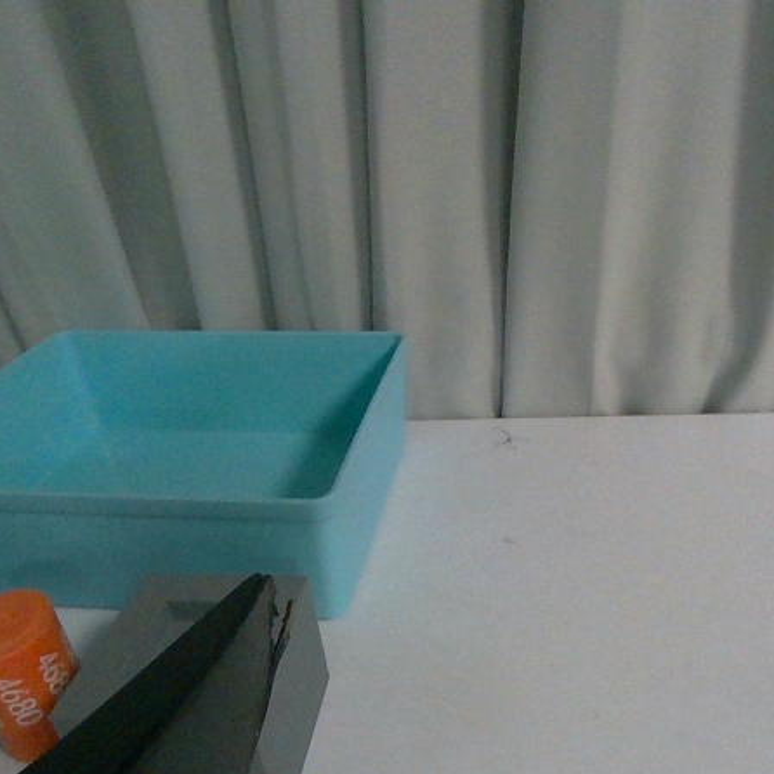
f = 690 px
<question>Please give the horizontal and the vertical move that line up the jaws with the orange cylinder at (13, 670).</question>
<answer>23.1 centimeters to the left / 20.0 centimeters down.</answer>
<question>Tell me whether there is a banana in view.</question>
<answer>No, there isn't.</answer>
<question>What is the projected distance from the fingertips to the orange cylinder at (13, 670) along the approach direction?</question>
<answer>About 15.1 centimeters.</answer>
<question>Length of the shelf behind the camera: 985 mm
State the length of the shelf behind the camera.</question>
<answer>985 mm</answer>
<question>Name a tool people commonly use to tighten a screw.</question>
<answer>A screwdriver</answer>
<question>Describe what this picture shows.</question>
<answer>An open, empty-looking turquoise bin sits on a white surface in front of pale grey curtains, with an orange cylinder and a grey and black gripper part in the lower left.</answer>
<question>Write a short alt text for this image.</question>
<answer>A turquoise bin and an orange cylinder on a white table by a curtain.</answer>
